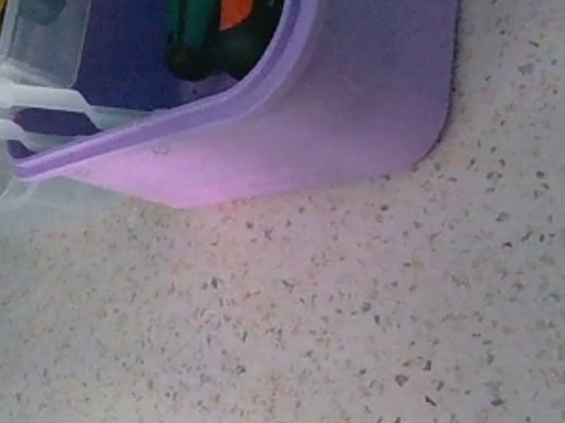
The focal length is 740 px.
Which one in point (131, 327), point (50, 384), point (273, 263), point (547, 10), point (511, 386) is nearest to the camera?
point (511, 386)

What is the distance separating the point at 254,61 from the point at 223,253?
0.237 ft

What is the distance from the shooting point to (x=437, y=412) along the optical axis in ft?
0.65

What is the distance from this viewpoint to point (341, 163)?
22.2 centimetres

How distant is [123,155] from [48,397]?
0.18m

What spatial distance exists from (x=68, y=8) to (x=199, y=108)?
8.1 cm

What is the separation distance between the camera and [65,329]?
0.36 metres

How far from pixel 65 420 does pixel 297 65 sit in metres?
0.23

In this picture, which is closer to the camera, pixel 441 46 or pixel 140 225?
pixel 441 46

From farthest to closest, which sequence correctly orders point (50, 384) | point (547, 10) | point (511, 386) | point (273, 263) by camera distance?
1. point (50, 384)
2. point (273, 263)
3. point (547, 10)
4. point (511, 386)

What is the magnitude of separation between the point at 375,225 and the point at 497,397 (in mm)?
70

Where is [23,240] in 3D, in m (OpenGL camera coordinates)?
(-0.142, -0.017, -0.414)

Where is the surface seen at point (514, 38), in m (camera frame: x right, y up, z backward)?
(0.067, 0.049, -0.215)

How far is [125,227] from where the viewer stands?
341 mm

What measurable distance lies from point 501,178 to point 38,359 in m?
0.26

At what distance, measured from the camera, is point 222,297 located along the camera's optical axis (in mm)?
278

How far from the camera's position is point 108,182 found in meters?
0.26

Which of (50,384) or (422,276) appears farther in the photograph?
(50,384)

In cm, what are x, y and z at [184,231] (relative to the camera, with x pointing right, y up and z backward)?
(-4.0, -0.9, -30.7)

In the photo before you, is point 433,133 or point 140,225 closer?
point 433,133

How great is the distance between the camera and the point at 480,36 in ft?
0.74

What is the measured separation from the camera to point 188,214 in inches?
12.16

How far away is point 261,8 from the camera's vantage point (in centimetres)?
26.2
